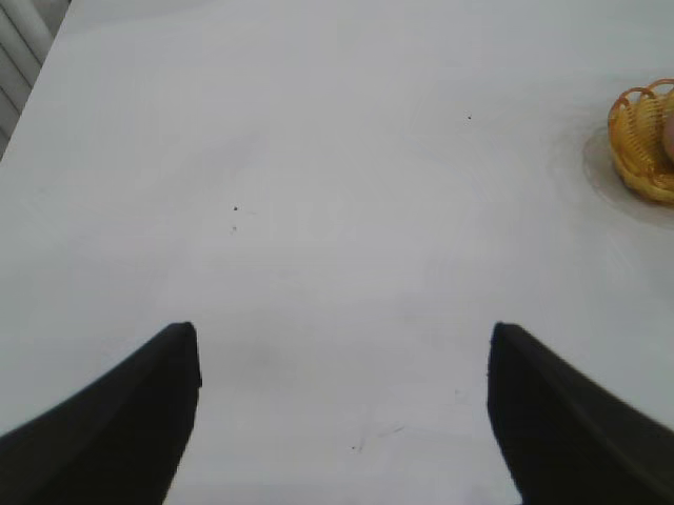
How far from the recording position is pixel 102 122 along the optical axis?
1.577 ft

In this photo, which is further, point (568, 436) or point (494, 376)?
point (494, 376)

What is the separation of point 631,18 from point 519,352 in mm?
598

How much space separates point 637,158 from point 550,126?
87 mm

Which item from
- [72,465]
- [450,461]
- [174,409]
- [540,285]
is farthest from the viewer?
[540,285]

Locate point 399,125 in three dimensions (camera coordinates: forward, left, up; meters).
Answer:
(0.482, -0.049, 0.100)

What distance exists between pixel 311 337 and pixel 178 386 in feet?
0.851

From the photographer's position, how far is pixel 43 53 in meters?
0.609

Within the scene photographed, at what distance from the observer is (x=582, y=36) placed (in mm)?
558

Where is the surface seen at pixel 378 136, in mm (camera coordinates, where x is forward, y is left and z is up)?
(474, -30, 89)

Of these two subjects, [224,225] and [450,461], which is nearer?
[450,461]

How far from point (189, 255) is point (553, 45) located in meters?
0.410

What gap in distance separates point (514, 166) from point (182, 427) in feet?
1.305

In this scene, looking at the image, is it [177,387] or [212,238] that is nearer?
[177,387]

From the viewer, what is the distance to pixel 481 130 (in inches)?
18.87

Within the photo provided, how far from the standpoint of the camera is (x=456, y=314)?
1.236ft

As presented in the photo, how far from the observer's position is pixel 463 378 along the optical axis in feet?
1.152

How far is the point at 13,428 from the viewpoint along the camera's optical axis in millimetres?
330

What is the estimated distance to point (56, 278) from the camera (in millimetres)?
390

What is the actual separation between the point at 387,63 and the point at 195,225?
0.250 meters

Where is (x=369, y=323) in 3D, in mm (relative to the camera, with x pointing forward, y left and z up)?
(372, -17, -58)

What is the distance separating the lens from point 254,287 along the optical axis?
0.387 metres

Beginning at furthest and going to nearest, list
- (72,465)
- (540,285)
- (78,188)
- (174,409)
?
(78,188), (540,285), (174,409), (72,465)
